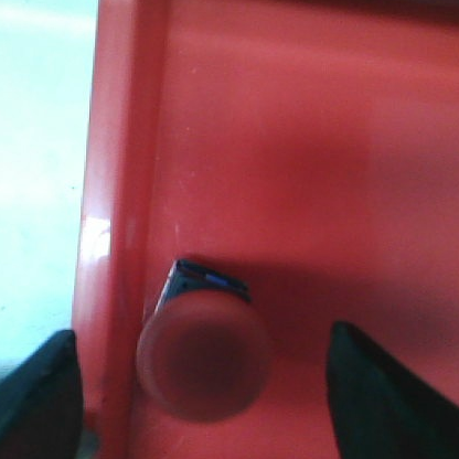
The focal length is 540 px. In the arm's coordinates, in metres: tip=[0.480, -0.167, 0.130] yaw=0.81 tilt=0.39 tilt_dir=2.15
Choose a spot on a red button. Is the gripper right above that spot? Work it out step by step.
Red button: pixel (204, 363)
Spot straight below the gripper: (206, 343)
Offset right in the picture ≈ -0.001 m
Offset up in the picture ≈ -0.005 m
Picture right, in the arm's axes = (cos(yaw), sin(yaw)) = (cos(0.81), sin(0.81)) = (0.689, 0.724)
Picture up, in the arm's axes = (-sin(yaw), cos(yaw)) = (-0.724, 0.689)
Move = offset right × picture right + offset up × picture up = -0.001 × (0.689, 0.724) + (-0.005) × (-0.724, 0.689) = (0.003, -0.004) m
New position = tip + move = (0.480, -0.167) + (0.003, -0.004) = (0.483, -0.171) m
Distance to move = √(0.003² + (-0.004)²) = 0.005 m
Lined up (within 0.02 m)? 0.005 < 0.02, so yes
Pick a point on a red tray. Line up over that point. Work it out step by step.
Red tray: pixel (383, 167)
Spot straight below the gripper: (206, 343)
Offset right in the picture ≈ 0.081 m
Offset up in the picture ≈ 0.055 m
Picture right, in the arm's axes = (cos(yaw), sin(yaw)) = (cos(0.81), sin(0.81)) = (0.689, 0.724)
Picture up, in the arm's axes = (-sin(yaw), cos(yaw)) = (-0.724, 0.689)
Move = offset right × picture right + offset up × picture up = 0.081 × (0.689, 0.724) + 0.055 × (-0.724, 0.689) = (0.016, 0.097) m
New position = tip + move = (0.480, -0.167) + (0.016, 0.097) = (0.496, -0.070) m
Distance to move = √(0.016² + 0.097²) = 0.098 m
Already lined up (within 0.02 m)? 0.098 ≥ 0.02, so no
